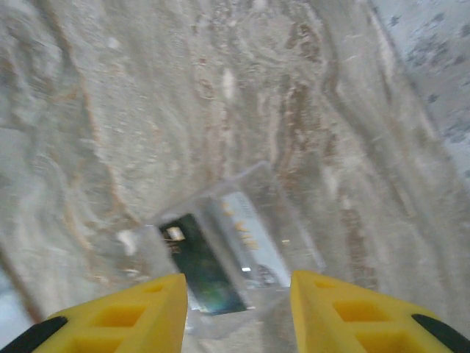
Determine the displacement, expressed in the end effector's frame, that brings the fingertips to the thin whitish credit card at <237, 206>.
It's 0.001m right, 0.059m down and 0.147m forward in the gripper's frame.
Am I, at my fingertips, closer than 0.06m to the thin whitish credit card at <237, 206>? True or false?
false
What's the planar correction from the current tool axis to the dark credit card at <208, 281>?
In gripper coordinates, pointing the fingers straight at the dark credit card at <208, 281> calls for a shift of 0.022m left and 0.097m down.
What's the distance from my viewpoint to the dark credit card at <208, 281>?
Looks like 0.223m.
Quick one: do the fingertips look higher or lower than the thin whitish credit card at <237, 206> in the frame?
In the frame, the fingertips appear lower than the thin whitish credit card at <237, 206>.
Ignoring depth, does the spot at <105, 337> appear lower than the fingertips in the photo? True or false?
True.
